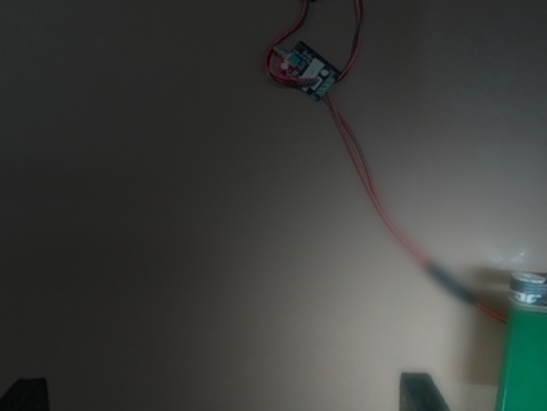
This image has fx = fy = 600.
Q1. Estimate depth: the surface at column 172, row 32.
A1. 54.6 cm.

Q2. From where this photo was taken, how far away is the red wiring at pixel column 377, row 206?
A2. 57.1 cm.

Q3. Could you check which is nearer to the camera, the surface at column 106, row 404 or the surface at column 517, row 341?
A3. The surface at column 517, row 341.

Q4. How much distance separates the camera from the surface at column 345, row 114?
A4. 55.8 cm.

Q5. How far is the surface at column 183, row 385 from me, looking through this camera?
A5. 60.0 cm.

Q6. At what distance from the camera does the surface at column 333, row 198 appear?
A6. 57.1 cm.

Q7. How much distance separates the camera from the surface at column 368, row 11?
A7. 54.3 cm.

